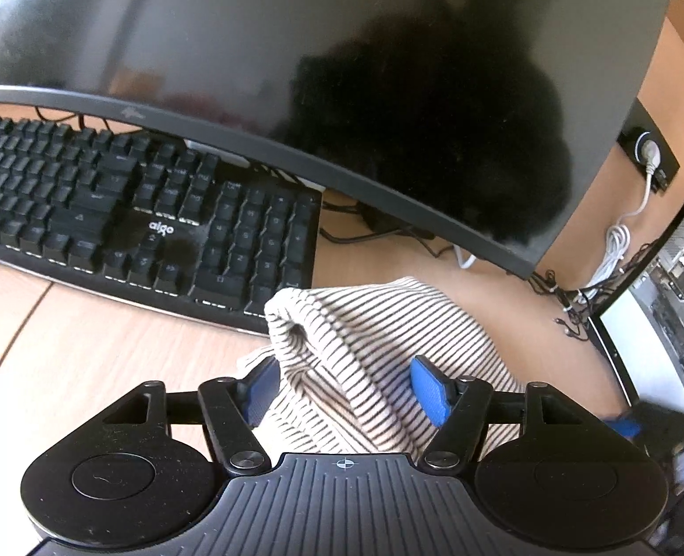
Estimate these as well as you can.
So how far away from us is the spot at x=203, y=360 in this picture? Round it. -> 18 cm
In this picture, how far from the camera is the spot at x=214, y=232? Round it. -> 21 cm
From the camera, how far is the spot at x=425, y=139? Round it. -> 20 cm
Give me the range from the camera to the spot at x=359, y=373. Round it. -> 13 cm
